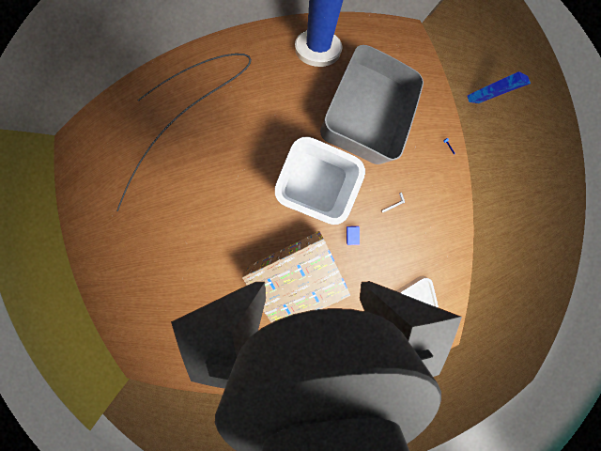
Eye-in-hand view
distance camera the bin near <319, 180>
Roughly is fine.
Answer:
It's about 0.36 metres away.
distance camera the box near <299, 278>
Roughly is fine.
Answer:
It's about 0.33 metres away.
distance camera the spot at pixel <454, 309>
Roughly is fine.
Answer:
It's about 0.42 metres away.
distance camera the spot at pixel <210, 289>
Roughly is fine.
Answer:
It's about 0.39 metres away.
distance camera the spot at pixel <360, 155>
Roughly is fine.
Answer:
It's about 0.35 metres away.
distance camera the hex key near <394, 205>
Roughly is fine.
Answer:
It's about 0.37 metres away.
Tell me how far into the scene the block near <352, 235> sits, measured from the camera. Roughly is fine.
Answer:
Somewhere near 0.37 metres.
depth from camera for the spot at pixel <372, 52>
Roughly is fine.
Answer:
I'd say 0.27 metres.
